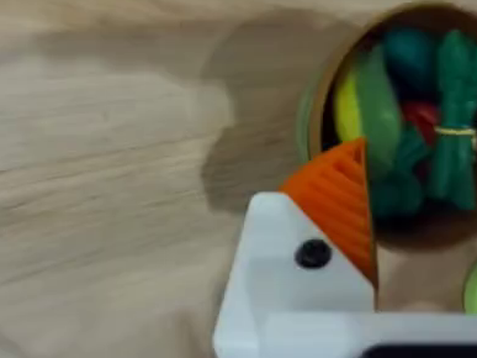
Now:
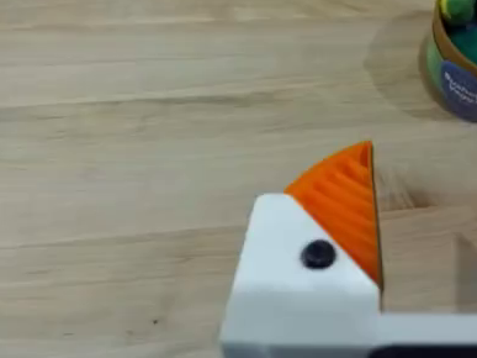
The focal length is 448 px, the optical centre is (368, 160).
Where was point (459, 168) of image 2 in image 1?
out of view
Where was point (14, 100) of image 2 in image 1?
out of view
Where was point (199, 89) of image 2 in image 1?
out of view
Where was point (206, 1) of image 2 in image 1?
out of view
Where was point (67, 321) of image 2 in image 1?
out of view
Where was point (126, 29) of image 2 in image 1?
out of view
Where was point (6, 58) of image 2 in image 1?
out of view
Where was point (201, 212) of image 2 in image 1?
out of view
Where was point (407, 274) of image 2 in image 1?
out of view
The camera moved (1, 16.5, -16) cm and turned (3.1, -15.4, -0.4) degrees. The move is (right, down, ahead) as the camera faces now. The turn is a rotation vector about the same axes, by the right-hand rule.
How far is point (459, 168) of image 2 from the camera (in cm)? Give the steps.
Same point in image 1: out of view, so can't triangulate
Depth ≈ 36.6 cm
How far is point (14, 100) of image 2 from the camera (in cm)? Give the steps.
Same point in image 1: out of view, so can't triangulate
Depth ≈ 34.3 cm
